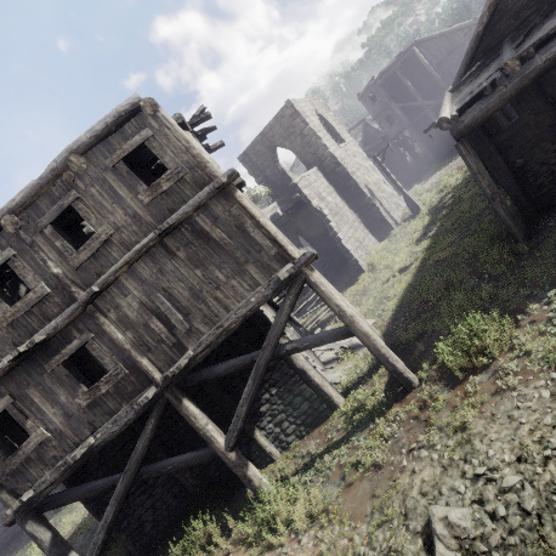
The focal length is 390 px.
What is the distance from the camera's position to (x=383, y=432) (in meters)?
9.52

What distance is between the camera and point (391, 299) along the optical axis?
17008 millimetres

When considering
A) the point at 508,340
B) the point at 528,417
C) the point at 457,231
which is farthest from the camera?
the point at 457,231

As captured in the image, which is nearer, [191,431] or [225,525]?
[225,525]

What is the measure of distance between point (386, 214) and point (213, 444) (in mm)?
21060

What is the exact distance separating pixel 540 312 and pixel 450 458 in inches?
162

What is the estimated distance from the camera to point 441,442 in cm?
777

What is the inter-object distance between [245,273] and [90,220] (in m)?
4.01

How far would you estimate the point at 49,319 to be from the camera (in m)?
10.2

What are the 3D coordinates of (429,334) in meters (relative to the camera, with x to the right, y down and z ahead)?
(4.68, 1.72, 11.62)

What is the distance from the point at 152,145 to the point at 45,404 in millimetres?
6953

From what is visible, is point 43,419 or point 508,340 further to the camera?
point 43,419

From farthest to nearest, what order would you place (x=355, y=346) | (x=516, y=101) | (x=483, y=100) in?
(x=355, y=346) > (x=516, y=101) > (x=483, y=100)

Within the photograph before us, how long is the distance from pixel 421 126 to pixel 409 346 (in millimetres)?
34050

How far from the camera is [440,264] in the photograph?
1616 cm

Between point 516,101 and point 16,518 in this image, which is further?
point 516,101

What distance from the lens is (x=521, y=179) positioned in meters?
12.8

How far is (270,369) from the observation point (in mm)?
12416

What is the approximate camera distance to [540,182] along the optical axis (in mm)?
12531

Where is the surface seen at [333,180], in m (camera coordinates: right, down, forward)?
(3.97, -6.90, 26.86)

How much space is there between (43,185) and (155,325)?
437 cm

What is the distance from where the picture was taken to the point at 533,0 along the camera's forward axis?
10415mm

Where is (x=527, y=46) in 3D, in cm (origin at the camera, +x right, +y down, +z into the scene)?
(664, -615, 959)
